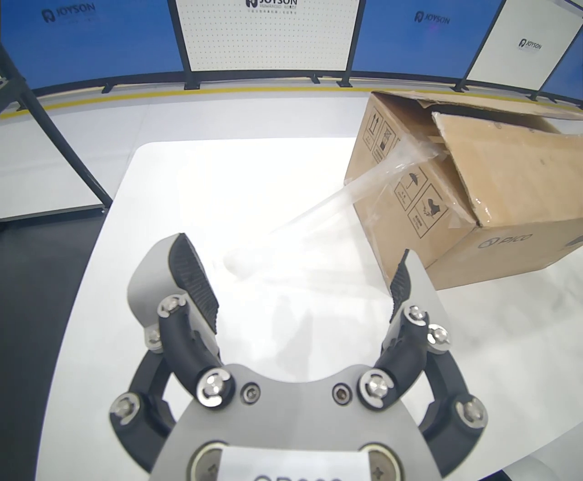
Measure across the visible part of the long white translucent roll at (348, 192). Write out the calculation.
True size ≈ 28.6 cm
Edge pixels: (228, 270), (428, 141)
Size in pixels = sqrt((428 - 228)^2 + (270 - 141)^2) = 238 px
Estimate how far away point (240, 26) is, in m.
1.676
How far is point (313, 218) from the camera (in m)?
0.368
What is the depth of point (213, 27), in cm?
164.9
